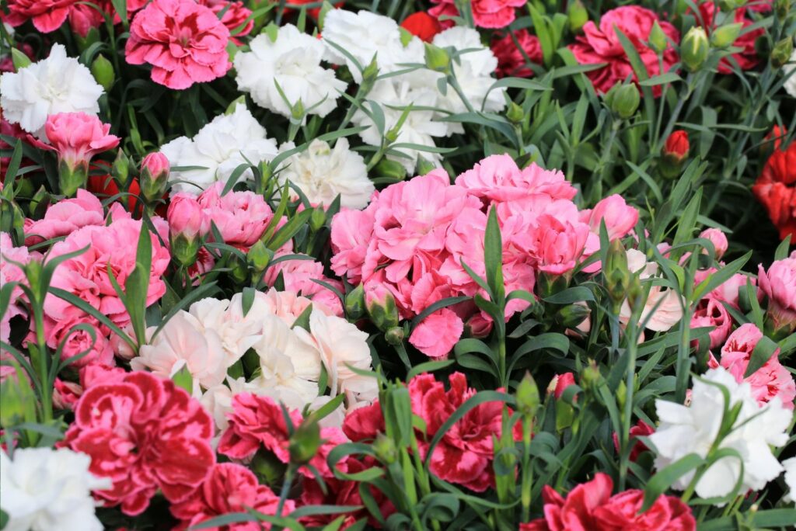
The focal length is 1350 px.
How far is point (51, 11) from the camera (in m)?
0.694
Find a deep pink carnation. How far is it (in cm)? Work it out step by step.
Position in the image: (142, 439)
Opposite edges: (77, 403), (206, 476)
Size in the image = √((206 − 77)² + (476 − 403)²) = 148 px
True size ≈ 5.2 cm
Distance from the camera = focal length × true size ÷ size in the image = 1350 × 5.2 ÷ 148 = 47.4 cm
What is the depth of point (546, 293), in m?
0.568
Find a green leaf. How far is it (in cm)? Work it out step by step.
Position in the image: (668, 477)
Opposite edges: (640, 511), (697, 455)
Size in the image = √((697 − 640)² + (511 − 455)²) = 80 px
True size ≈ 2.8 cm
Distance from the camera = focal length × true size ÷ size in the image = 1350 × 2.8 ÷ 80 = 47.2 cm
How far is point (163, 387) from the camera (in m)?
0.481
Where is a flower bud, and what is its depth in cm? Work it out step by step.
Position in the image: (154, 176)
Opposite edges: (151, 202), (157, 152)
Size in the image = √((157 − 151)² + (202 − 152)²) = 50 px
True size ≈ 2.2 cm
Distance from the camera = focal length × true size ÷ size in the image = 1350 × 2.2 ÷ 50 = 59.4 cm
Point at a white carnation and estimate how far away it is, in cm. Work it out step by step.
Position in the image: (219, 150)
Opposite edges: (169, 174), (265, 130)
Size in the image = √((265 − 169)² + (174 − 130)²) = 106 px
True size ≈ 5.2 cm
Distance from the camera = focal length × true size ÷ size in the image = 1350 × 5.2 ÷ 106 = 66.2 cm
